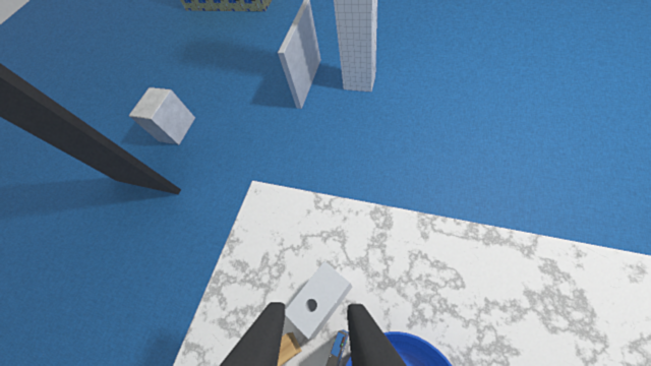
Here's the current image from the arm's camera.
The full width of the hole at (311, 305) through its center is 0.7 inches.
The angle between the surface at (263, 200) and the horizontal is 0 deg.
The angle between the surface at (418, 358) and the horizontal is 38 deg.
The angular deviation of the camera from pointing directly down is 29 deg.
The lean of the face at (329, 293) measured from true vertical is 90 deg.
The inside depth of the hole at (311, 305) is 1.0 inches.
